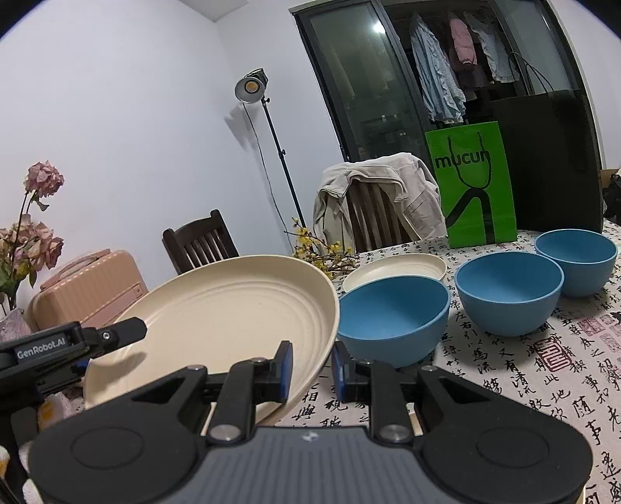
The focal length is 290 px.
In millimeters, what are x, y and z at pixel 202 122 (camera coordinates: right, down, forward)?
(-609, -880, 1353)

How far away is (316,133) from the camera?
1.83m

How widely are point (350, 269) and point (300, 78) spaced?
1.75 meters

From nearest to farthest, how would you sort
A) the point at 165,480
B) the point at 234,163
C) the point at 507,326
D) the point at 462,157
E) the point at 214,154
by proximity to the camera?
the point at 165,480 → the point at 507,326 → the point at 462,157 → the point at 214,154 → the point at 234,163

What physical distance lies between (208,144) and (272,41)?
1075 millimetres

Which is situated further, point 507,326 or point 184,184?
point 184,184

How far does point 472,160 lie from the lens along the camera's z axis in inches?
20.25

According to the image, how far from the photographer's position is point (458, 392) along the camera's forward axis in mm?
73

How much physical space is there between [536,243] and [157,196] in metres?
1.18

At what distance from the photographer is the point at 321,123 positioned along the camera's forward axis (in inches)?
71.74

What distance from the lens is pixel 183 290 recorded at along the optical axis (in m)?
0.24

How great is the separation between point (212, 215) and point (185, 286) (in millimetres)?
1174

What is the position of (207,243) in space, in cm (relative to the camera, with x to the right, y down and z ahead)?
(-46.6, -16.4, 123.3)

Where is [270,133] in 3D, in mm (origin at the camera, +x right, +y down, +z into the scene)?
(-276, -976, 1735)

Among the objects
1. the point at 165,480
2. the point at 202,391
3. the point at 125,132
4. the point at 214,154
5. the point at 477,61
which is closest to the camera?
the point at 165,480

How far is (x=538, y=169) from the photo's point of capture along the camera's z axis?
0.48 m

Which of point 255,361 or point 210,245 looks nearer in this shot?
point 255,361

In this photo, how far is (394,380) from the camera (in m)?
0.08

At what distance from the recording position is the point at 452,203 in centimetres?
58.2

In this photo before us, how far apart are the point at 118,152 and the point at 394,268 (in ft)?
3.22

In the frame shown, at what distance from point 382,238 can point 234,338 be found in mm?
1279

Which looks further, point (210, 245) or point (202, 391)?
point (210, 245)

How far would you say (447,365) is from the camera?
0.30 meters
